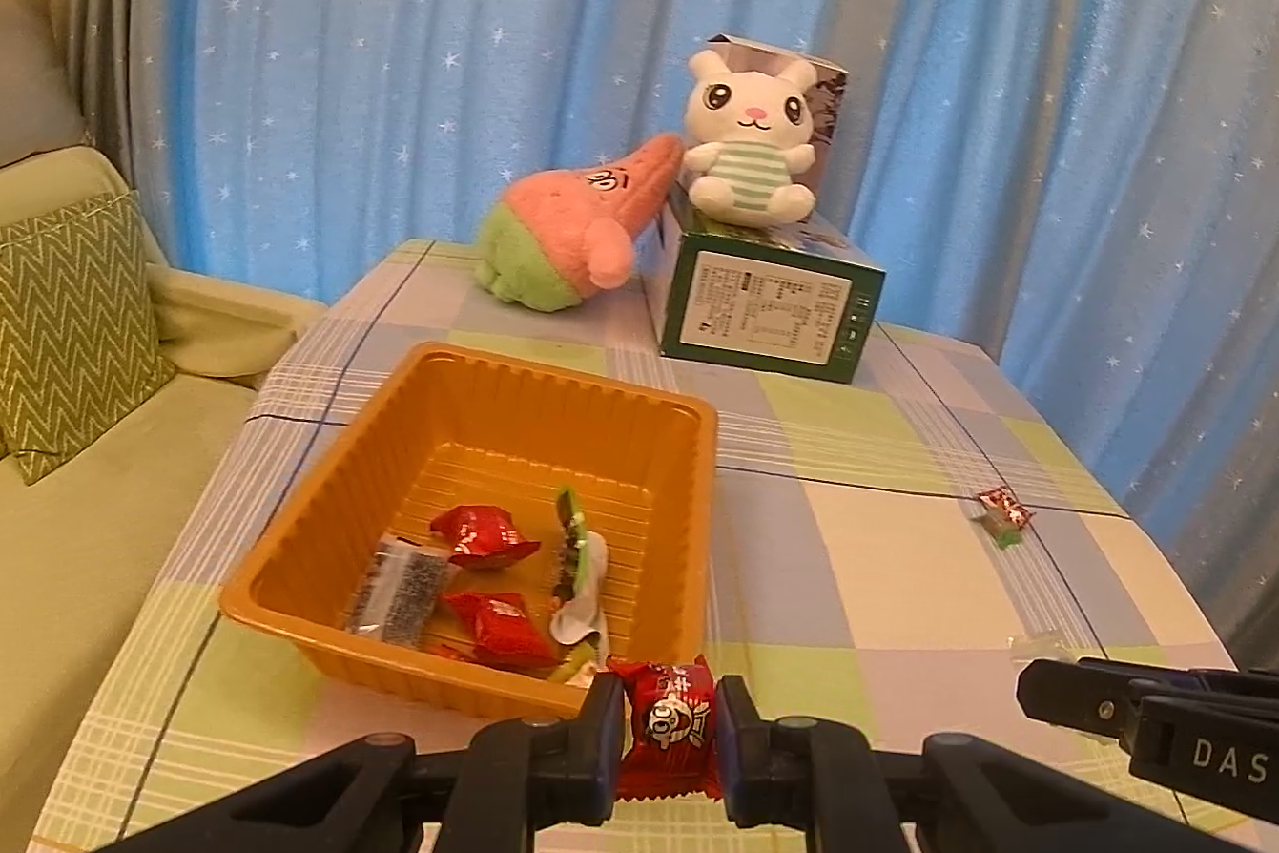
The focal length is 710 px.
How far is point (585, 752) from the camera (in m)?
0.100
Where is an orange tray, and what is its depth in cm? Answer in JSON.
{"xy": [311, 523], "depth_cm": 32.4}
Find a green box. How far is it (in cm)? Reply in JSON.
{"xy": [769, 308], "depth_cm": 65.0}
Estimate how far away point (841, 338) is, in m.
0.678
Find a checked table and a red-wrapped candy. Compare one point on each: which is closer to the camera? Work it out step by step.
Checked table: at (883, 580), depth ≈ 47.5 cm
Red-wrapped candy: at (670, 725), depth ≈ 13.7 cm
Compare the depths: 13.7 < 47.5
Answer: red-wrapped candy
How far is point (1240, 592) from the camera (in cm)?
101.1
